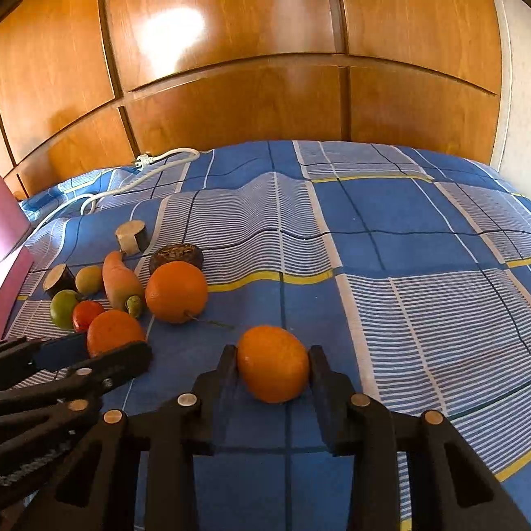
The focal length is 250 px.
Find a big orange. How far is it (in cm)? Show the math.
Location: (272, 360)
Opposite edges: (237, 364), (309, 364)
Size in the image = 309 - 237 = 72 px
True size ≈ 3.2 cm
Depth = focal length · true size / size in the image = 250 · 3.2 / 72 = 11.1 cm
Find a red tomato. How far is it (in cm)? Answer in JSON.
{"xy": [86, 310], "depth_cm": 14.8}
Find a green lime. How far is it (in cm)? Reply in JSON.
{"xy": [63, 303], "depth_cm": 15.0}
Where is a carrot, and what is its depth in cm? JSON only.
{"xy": [125, 292], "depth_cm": 15.2}
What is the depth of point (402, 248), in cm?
18.3
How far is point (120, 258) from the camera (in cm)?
20.4
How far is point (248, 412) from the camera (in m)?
0.111
